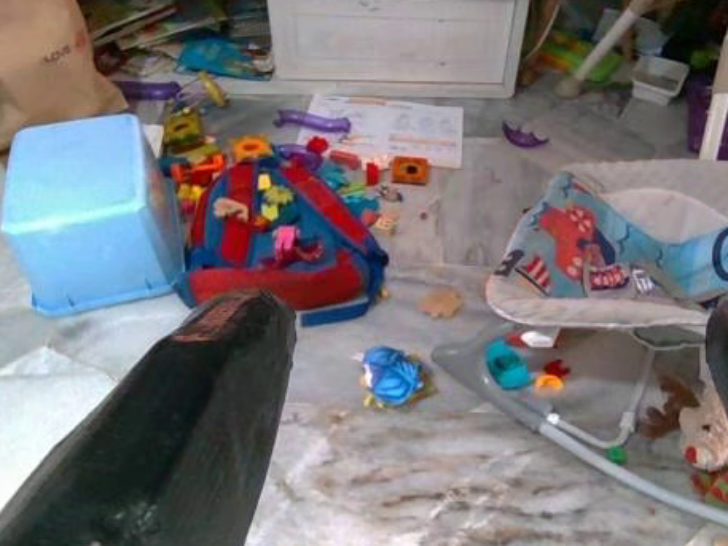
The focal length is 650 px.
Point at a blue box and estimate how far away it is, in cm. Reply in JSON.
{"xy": [91, 225], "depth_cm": 93.7}
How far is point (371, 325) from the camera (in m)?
1.045
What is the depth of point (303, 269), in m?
1.057
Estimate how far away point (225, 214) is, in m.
1.156
